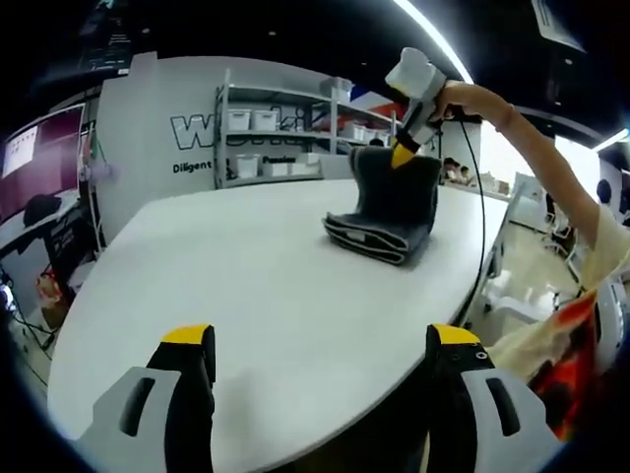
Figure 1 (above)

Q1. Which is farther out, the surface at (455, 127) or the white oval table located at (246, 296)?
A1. the surface at (455, 127)

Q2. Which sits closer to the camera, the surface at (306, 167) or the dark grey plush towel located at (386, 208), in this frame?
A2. the dark grey plush towel located at (386, 208)

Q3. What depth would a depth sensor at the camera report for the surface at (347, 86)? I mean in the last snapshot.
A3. approximately 2555 millimetres

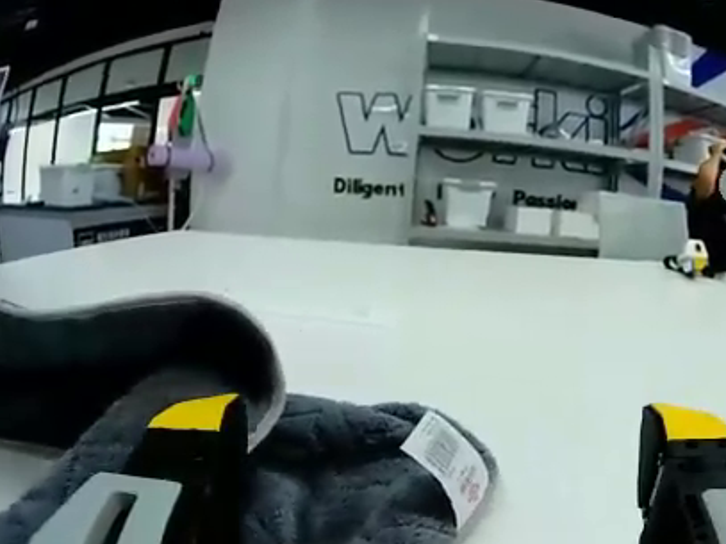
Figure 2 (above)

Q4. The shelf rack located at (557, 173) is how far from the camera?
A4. approximately 2382 millimetres

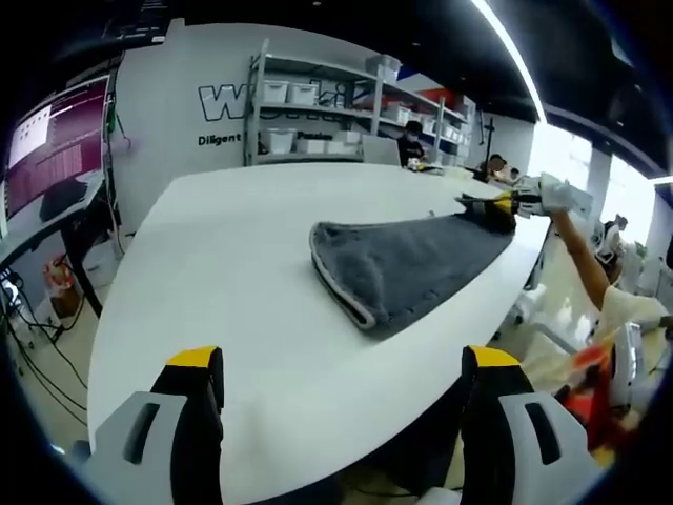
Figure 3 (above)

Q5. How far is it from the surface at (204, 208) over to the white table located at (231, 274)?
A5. approximately 297 millimetres

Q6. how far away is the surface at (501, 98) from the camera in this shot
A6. approximately 3201 millimetres

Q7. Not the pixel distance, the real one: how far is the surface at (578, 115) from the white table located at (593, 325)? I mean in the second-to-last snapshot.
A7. approximately 2586 millimetres

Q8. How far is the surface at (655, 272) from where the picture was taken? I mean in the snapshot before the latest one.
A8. approximately 725 millimetres

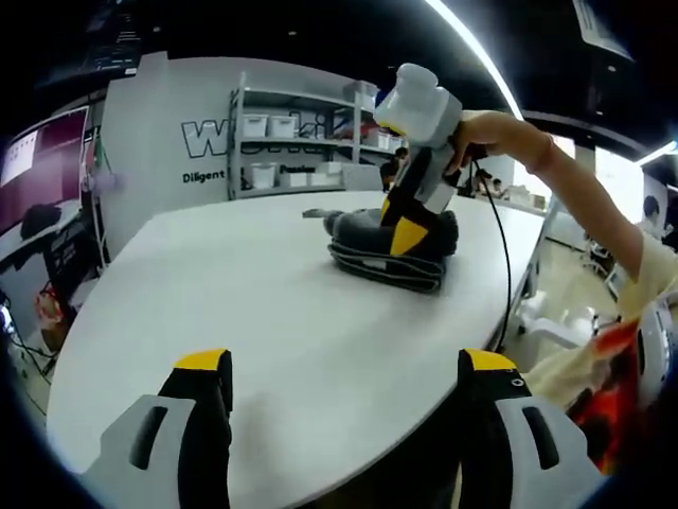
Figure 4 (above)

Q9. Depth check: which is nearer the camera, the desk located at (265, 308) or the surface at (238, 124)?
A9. the desk located at (265, 308)

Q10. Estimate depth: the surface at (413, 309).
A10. approximately 224 millimetres

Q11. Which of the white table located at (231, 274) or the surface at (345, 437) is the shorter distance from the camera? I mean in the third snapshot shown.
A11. the surface at (345, 437)

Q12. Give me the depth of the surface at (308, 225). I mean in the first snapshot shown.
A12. approximately 451 millimetres

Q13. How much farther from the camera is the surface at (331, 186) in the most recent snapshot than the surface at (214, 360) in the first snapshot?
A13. 2509 millimetres

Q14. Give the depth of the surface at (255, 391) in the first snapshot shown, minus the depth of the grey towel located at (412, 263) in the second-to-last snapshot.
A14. -163 millimetres

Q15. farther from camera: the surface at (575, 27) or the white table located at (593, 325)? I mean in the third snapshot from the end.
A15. the surface at (575, 27)

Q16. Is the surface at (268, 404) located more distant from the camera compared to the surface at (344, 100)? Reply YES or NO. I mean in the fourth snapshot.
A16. NO

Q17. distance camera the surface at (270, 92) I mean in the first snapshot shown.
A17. approximately 2043 millimetres

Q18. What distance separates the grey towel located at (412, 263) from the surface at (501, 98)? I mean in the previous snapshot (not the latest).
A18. approximately 5887 millimetres

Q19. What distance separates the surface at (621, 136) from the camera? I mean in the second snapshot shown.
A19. approximately 2199 millimetres

